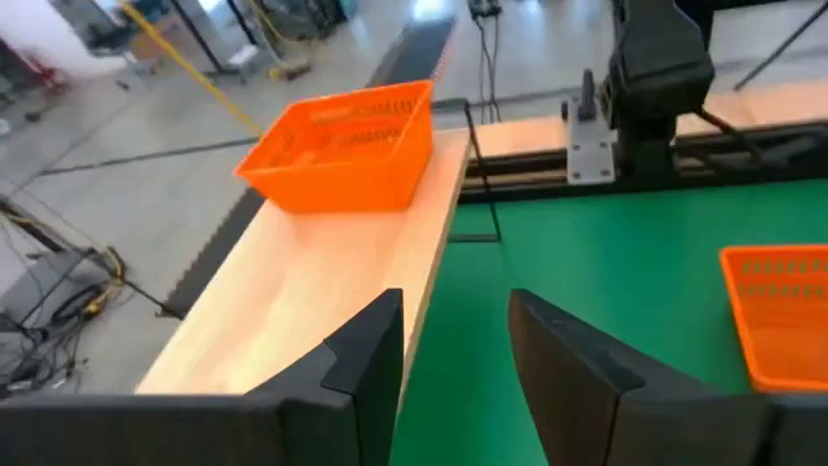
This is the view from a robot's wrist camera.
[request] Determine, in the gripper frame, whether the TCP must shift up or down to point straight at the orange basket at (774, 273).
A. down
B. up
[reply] A
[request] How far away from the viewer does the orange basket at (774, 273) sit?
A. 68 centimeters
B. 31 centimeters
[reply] B
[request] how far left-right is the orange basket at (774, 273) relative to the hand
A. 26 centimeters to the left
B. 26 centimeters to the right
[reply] B
